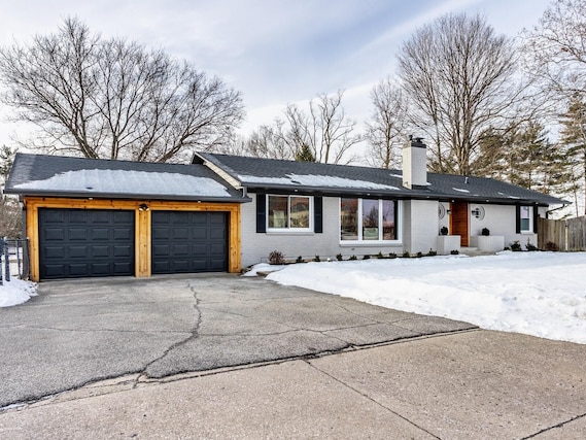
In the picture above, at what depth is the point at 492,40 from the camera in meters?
22.8

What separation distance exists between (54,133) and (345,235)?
1877 cm

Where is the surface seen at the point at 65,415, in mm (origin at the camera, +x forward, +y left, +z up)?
(2606, 1605, -1379)

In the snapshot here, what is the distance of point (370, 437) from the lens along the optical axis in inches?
95.1

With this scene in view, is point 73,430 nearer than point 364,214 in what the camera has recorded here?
Yes

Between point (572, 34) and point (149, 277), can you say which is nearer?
point (149, 277)

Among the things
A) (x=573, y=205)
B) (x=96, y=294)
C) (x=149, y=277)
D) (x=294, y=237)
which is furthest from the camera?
(x=573, y=205)

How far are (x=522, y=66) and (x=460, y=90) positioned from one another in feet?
27.1

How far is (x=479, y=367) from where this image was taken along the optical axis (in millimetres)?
3764

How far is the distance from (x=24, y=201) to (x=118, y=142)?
15.8 m

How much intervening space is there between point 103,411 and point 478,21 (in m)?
27.2

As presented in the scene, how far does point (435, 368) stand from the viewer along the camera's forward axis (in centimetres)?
370

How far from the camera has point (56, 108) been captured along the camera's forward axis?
21271 millimetres

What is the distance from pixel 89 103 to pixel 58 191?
16.4m

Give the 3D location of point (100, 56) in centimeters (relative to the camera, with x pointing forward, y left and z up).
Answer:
(2239, 1163, 989)

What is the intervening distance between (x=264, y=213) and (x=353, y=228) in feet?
11.1

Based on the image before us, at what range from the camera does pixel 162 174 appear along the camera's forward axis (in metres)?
12.0

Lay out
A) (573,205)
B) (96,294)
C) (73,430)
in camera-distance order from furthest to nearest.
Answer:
(573,205) → (96,294) → (73,430)

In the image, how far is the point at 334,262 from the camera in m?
11.7

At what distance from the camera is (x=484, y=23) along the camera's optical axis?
2291 centimetres

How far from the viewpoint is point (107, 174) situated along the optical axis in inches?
430

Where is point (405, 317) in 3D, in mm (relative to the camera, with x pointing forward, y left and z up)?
(5782, -1693, -1479)

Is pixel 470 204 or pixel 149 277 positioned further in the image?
pixel 470 204
